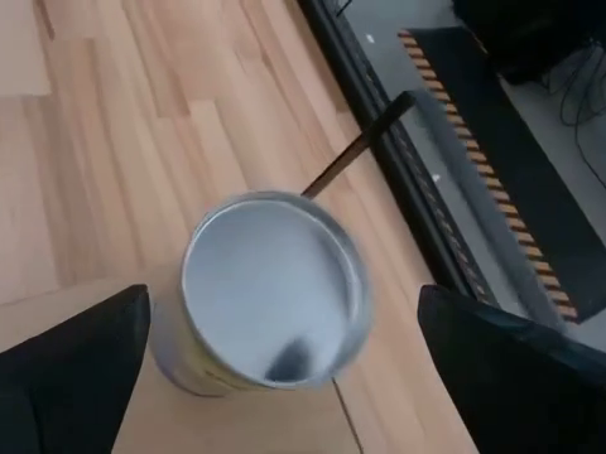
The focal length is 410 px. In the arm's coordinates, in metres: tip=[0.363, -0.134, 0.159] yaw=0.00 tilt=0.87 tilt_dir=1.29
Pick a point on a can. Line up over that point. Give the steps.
Can: at (274, 303)
Where the gripper would land: (262, 320)
Offset right in the image ≈ 0.004 m
Offset up in the image ≈ 0.006 m
Image right, in the arm's axes = (cos(yaw), sin(yaw)) = (cos(0.00), sin(0.00)) = (1.000, 0.000)
Image up, in the arm's axes = (-sin(yaw), cos(yaw)) = (0.000, 1.000)
Move = offset right × image right + offset up × image up = 0.004 × (1.000, 0.000) + 0.006 × (0.000, 1.000) = (0.004, 0.006) m
Target = tip + move = (0.363, -0.134) + (0.004, 0.006) = (0.367, -0.128) m
Distance to move = √(0.004² + 0.006²) = 0.007 m
Lined up before moving (within 0.02 m)? 0.007 < 0.02, so yes
